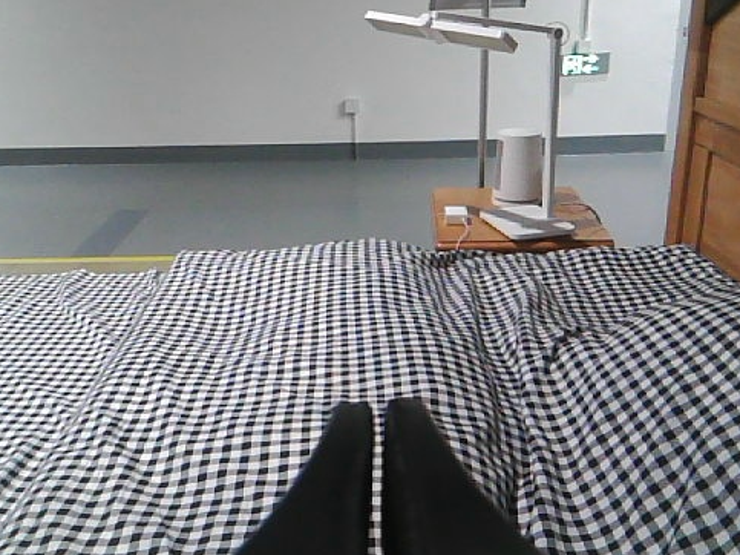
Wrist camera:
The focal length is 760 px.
[INFO] closest between point (52, 517) and point (20, 330): point (52, 517)
[INFO] further back: point (248, 469) or point (380, 287): point (380, 287)
[INFO] point (363, 531) observed depth: 8.6 cm
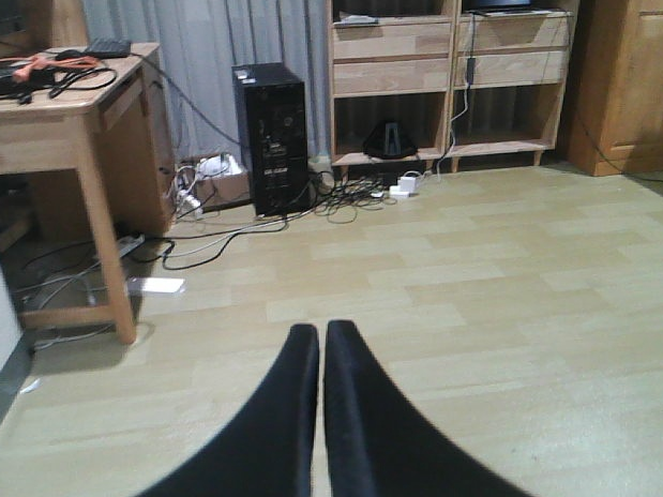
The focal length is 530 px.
[INFO] closest between point (289, 109) and point (435, 190): point (289, 109)
[INFO] further back: point (279, 210) or point (526, 311): point (279, 210)
[INFO] point (213, 132) observed depth: 287.7 cm
